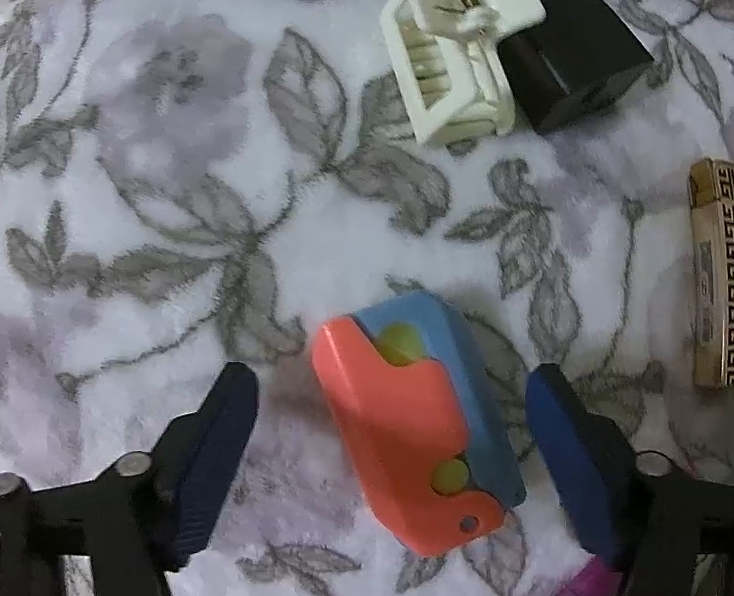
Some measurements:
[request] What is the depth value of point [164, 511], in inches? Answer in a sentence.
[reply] The camera sees point [164, 511] at a depth of 2.8 in.
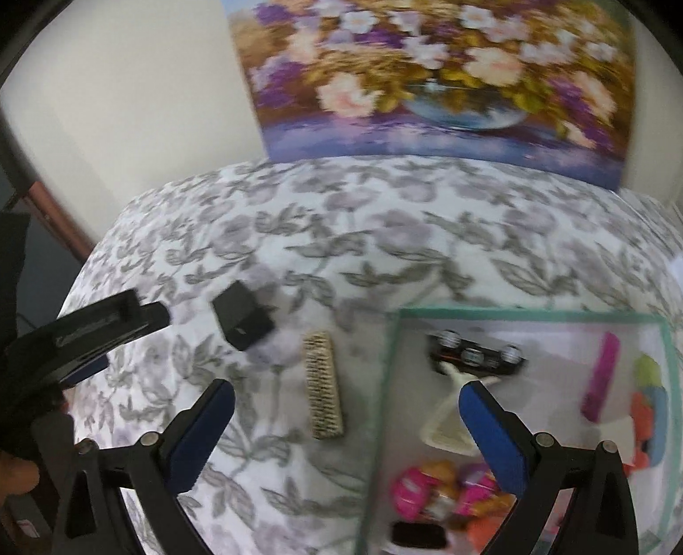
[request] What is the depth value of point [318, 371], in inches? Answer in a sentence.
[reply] The camera sees point [318, 371] at a depth of 7.4 in.
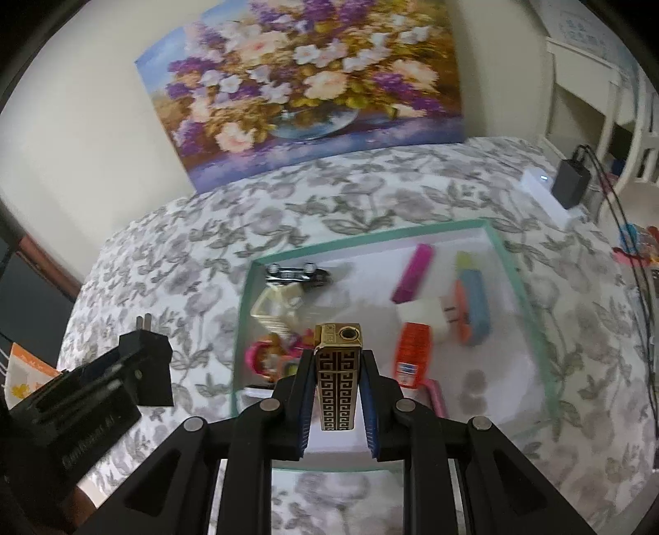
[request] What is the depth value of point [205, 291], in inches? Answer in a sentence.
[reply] The camera sees point [205, 291] at a depth of 13.3 in.
